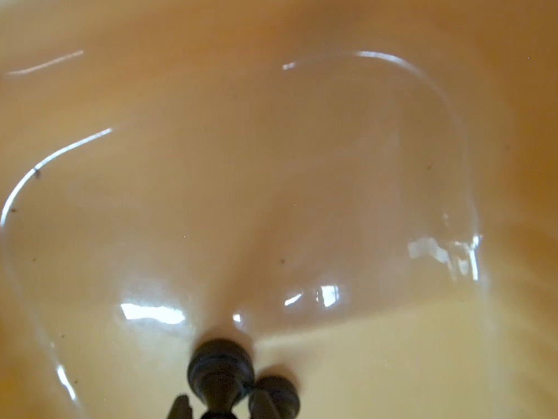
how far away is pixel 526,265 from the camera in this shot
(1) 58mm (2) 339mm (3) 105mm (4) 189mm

(3)

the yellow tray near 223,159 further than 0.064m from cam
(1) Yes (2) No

(1)

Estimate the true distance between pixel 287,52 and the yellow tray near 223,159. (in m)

0.028m.

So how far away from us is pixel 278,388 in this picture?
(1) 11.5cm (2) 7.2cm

(1)

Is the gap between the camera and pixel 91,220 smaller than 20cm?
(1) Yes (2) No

(1)

